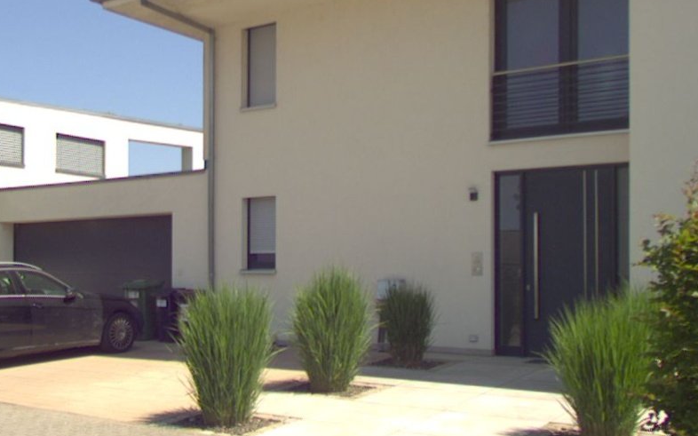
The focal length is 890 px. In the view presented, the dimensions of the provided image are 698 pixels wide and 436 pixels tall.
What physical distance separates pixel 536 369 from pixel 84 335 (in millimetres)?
6390

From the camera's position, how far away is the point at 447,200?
43.6 feet

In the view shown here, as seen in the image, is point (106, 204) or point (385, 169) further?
point (106, 204)

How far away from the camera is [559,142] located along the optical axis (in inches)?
495

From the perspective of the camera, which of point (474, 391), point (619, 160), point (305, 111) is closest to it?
point (474, 391)

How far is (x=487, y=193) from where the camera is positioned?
13004 millimetres

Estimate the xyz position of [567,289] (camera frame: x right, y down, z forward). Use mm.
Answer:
(2820, 941, 12547)

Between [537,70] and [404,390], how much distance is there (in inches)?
211

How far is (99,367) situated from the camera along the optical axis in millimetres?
11999

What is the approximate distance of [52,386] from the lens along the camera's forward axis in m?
10.4

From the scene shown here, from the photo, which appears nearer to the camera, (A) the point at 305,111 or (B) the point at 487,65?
(B) the point at 487,65

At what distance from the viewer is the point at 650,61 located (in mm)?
11130

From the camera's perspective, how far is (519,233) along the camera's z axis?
12973 mm

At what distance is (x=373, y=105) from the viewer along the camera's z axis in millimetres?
13938

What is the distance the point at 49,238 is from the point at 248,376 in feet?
36.9

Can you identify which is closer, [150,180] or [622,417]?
[622,417]

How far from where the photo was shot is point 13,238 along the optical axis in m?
18.6

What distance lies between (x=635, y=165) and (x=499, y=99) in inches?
77.6

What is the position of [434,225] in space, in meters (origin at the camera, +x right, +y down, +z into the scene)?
(1.18, 0.12, 13.36)

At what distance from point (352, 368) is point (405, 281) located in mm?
3494

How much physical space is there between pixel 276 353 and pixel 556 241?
5567 mm

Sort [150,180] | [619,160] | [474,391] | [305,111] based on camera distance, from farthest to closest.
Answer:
[150,180] → [305,111] → [619,160] → [474,391]

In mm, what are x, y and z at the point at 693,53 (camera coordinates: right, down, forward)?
(3717, -1757, 10916)
